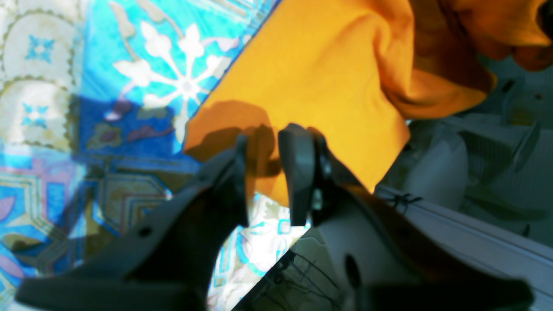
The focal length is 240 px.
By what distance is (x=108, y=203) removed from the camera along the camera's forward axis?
125 millimetres

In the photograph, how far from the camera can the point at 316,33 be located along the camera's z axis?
0.529ft

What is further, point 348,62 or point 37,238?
point 348,62

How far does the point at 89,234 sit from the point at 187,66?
4.11 inches

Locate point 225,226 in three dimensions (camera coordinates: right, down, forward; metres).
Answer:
(-0.023, 0.028, 0.097)

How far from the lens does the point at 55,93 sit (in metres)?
0.103

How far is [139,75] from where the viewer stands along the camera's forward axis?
0.119 m

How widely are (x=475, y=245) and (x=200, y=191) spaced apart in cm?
24.2

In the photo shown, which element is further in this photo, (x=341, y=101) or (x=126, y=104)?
(x=341, y=101)

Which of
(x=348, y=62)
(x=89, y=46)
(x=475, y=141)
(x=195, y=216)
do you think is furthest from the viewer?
(x=475, y=141)

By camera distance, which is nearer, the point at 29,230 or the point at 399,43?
the point at 29,230

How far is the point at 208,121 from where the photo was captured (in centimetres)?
13.7

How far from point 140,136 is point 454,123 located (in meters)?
1.324

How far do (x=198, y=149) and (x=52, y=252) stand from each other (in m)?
0.088

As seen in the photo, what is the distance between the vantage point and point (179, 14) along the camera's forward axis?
0.398 ft

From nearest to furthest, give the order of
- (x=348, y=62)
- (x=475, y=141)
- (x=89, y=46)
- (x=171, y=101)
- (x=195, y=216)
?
(x=195, y=216) < (x=89, y=46) < (x=171, y=101) < (x=348, y=62) < (x=475, y=141)

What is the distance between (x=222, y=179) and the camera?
0.086m

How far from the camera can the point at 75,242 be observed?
121mm

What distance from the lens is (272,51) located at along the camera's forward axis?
147 mm

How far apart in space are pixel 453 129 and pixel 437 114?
1.086 meters

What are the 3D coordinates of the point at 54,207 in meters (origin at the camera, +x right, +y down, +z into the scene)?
(-0.111, 0.024, 0.113)

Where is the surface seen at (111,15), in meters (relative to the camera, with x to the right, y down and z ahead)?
(-0.078, -0.066, 0.107)

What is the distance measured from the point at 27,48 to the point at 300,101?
136 mm
